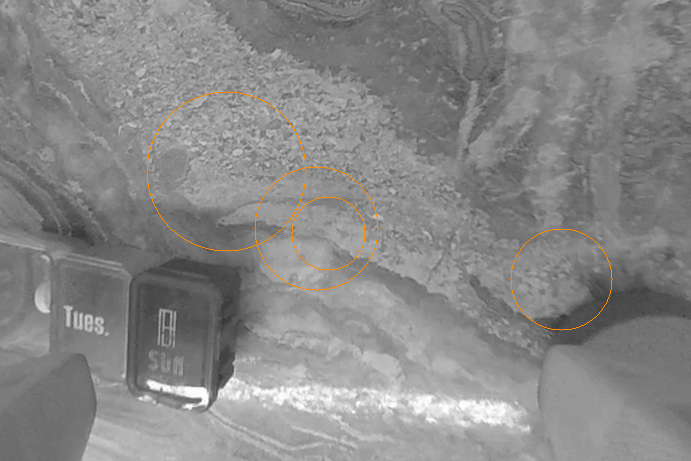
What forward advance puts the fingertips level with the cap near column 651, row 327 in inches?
About 1.1 inches
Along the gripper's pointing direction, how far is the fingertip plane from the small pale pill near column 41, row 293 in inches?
About 2.9 inches
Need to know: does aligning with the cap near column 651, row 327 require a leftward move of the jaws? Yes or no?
No
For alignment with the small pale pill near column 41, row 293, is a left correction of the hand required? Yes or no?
Yes
